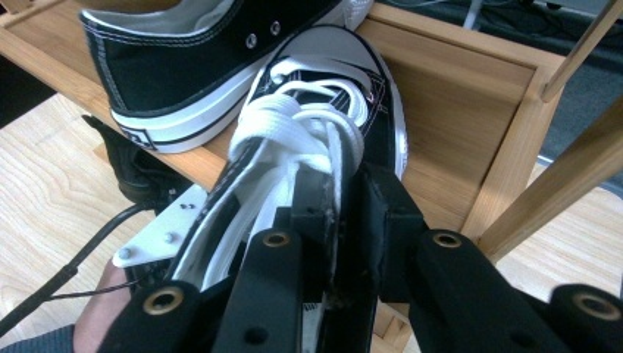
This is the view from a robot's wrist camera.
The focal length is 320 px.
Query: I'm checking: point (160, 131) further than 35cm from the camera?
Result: no
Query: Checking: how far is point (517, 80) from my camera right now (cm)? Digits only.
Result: 22.7
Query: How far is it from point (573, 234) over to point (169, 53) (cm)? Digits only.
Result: 43.1
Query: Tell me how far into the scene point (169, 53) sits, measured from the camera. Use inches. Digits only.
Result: 6.3
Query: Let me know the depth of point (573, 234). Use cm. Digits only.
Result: 35.3
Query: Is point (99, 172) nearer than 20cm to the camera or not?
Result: no
